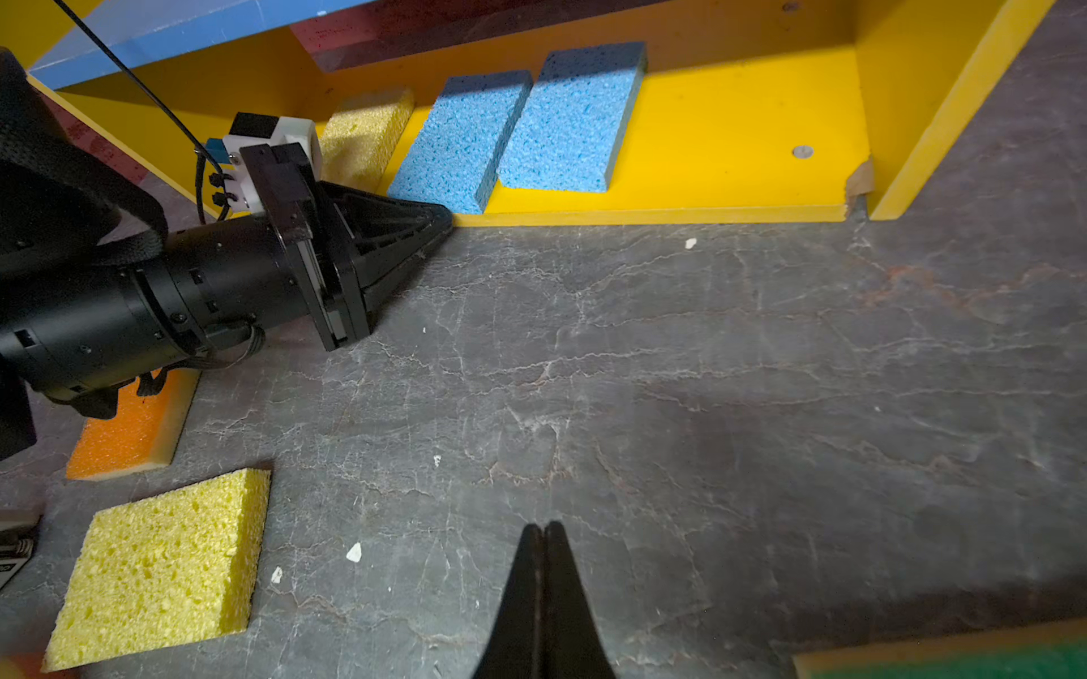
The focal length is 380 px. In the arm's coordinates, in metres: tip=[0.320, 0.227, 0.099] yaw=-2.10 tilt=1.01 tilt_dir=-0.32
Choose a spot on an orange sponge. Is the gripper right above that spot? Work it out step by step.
Orange sponge: at (126, 444)
Where the gripper would land: (600, 556)
Offset right in the image ≈ -0.306 m
Offset up in the image ≈ 0.057 m
Image right, in the arm's axes = (cos(yaw), sin(yaw)) = (cos(-2.10), sin(-2.10)) = (-0.505, -0.863)
Image up, in the arm's axes = (-sin(yaw), cos(yaw)) = (0.863, -0.505)
Move = offset right × image right + offset up × image up = -0.306 × (-0.505, -0.863) + 0.057 × (0.863, -0.505) = (0.204, 0.235) m
Goal = tip + move = (0.320, 0.227) + (0.204, 0.235) = (0.524, 0.462) m
Length of the move = √(0.204² + 0.235²) = 0.311 m
Lined up (within 0.02 m)? 0.311 ≥ 0.02, so no
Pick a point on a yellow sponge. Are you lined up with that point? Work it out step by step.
Yellow sponge: at (164, 576)
Where the gripper would land: (600, 556)
Offset right in the image ≈ -0.235 m
Offset up in the image ≈ -0.011 m
Image right, in the arm's axes = (cos(yaw), sin(yaw)) = (cos(-2.10), sin(-2.10)) = (-0.505, -0.863)
Image up, in the arm's axes = (-sin(yaw), cos(yaw)) = (0.863, -0.505)
Move = offset right × image right + offset up × image up = -0.235 × (-0.505, -0.863) + (-0.011) × (0.863, -0.505) = (0.109, 0.208) m
Goal = tip + move = (0.320, 0.227) + (0.109, 0.208) = (0.429, 0.435) m
Length of the move = √(0.109² + 0.208²) = 0.235 m
Lined up (within 0.02 m)? 0.235 ≥ 0.02, so no
